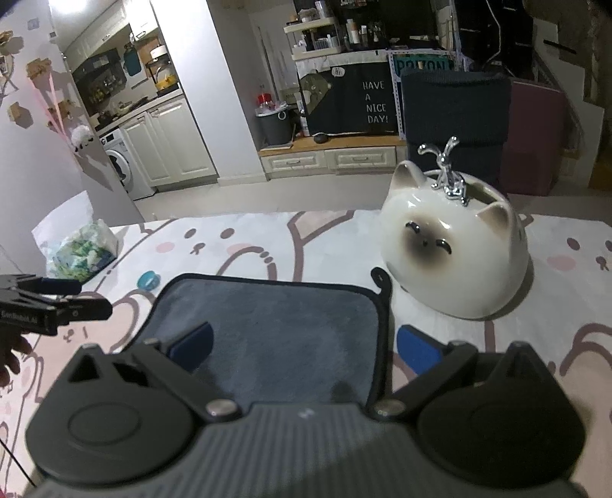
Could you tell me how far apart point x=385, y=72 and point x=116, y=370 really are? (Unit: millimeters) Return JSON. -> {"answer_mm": 1868}
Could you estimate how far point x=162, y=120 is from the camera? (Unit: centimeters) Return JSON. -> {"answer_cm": 194.3}
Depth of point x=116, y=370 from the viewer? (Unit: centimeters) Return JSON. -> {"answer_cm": 6.6}
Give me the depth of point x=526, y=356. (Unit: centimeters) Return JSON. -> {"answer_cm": 6.7}
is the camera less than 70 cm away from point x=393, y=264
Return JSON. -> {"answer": true}
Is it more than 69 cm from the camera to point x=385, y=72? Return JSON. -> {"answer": true}
